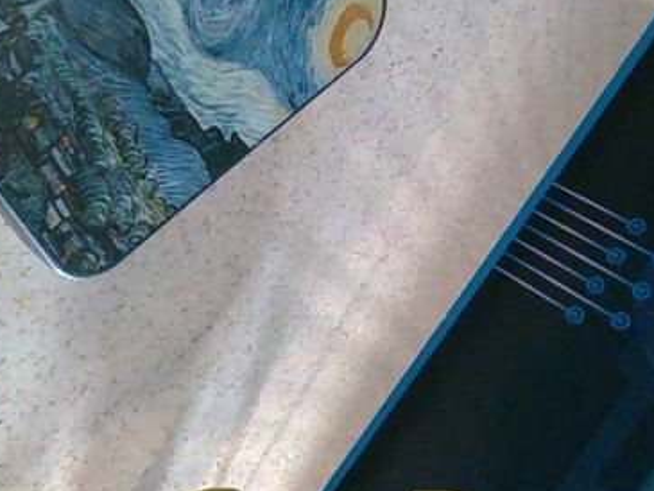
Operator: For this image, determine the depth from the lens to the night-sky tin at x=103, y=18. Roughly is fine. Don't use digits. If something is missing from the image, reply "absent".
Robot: Fifteen centimetres.
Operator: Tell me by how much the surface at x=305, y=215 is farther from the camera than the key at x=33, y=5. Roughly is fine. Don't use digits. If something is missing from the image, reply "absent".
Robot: absent
